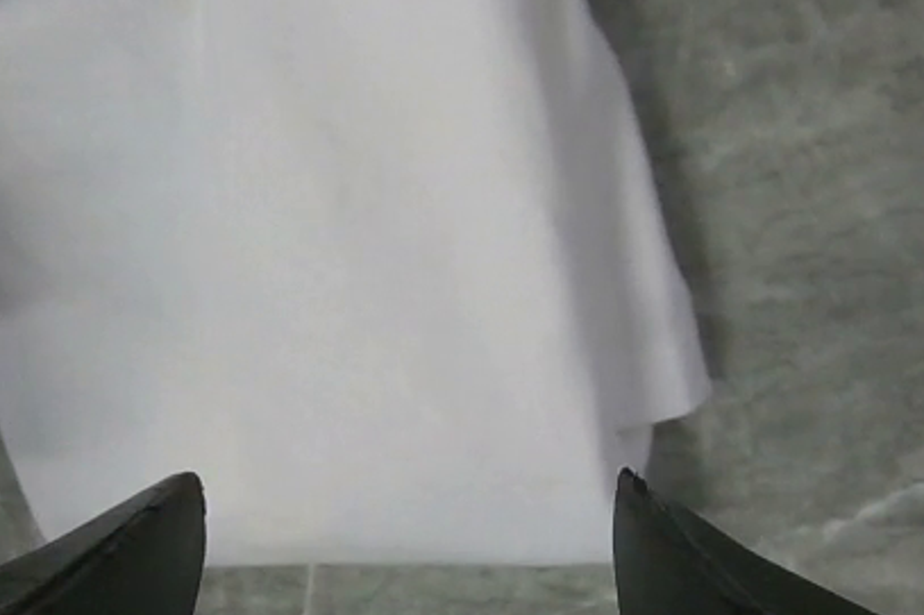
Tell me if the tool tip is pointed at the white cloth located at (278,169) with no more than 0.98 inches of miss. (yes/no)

No.

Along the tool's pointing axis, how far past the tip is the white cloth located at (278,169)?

In the pointing direction, the distance still to close between the jaws and the white cloth located at (278,169) is 0.119 metres.

